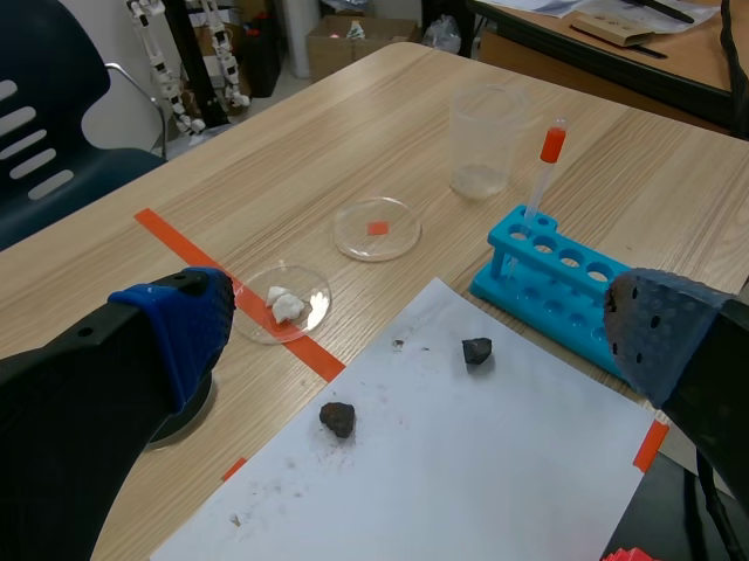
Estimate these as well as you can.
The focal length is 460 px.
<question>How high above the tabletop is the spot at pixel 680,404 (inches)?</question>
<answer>9.5 inches</answer>
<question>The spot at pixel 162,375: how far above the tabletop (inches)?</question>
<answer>9.7 inches</answer>
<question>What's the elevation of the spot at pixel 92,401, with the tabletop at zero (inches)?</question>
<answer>10.2 inches</answer>
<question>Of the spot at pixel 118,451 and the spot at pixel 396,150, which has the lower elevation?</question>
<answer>The spot at pixel 396,150</answer>
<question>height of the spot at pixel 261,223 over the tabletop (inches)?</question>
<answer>0.0 inches</answer>
